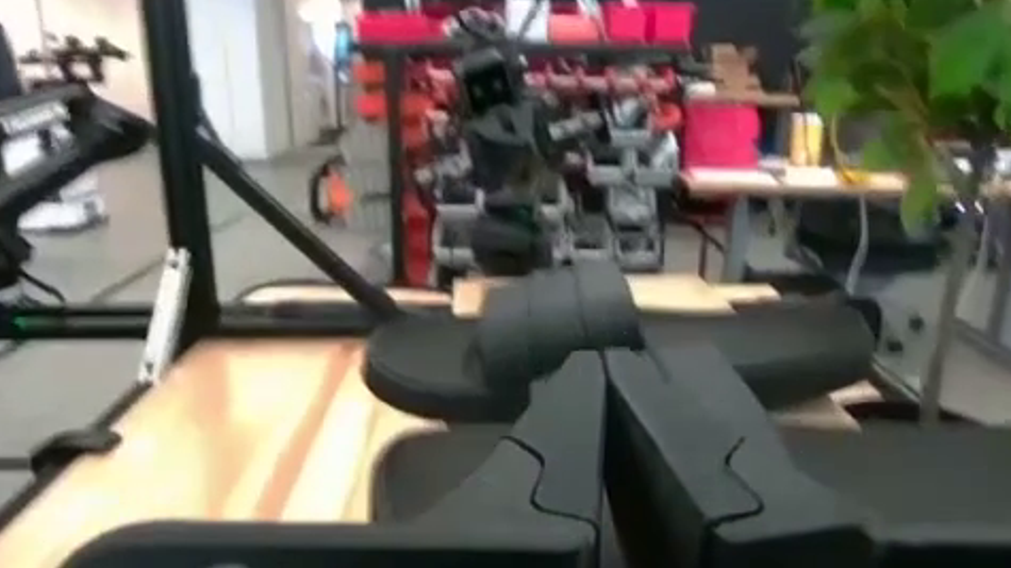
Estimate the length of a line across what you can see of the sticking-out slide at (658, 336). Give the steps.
Real span ≈ 25.0 cm
Endpoints: (368, 348), (867, 328)
Span in pixels = √((867 - 368)² + (348 - 328)²) = 499 px
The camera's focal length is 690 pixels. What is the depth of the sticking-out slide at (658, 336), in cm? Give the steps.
Depth = focal length · real span / span in pixels = 690 · 25.0 / 499 = 34.6 cm
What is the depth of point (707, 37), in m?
4.27
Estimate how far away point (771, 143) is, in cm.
253.3
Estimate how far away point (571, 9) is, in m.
2.20
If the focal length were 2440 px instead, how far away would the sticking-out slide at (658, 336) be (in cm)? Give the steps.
Depth = focal length · real span / span in pixels = 2440 · 25.0 / 499 = 122.2 cm
